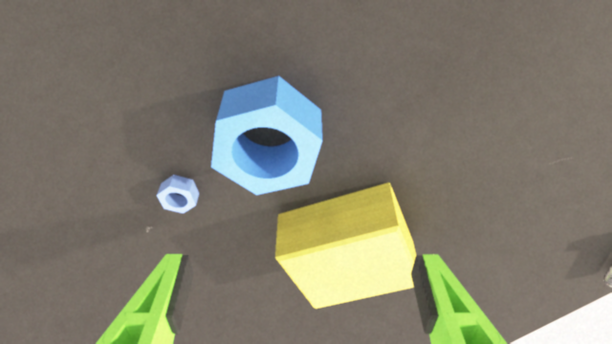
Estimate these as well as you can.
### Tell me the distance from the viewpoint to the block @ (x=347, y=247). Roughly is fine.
approximately 15 centimeters

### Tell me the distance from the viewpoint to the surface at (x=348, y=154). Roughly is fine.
approximately 15 centimeters

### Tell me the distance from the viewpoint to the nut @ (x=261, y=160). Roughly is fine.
approximately 14 centimeters

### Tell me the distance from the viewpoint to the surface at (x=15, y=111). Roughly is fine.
approximately 14 centimeters

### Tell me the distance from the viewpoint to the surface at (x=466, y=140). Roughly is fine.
approximately 15 centimeters

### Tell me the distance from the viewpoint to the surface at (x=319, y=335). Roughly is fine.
approximately 24 centimeters

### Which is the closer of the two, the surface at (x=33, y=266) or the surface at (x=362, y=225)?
the surface at (x=362, y=225)

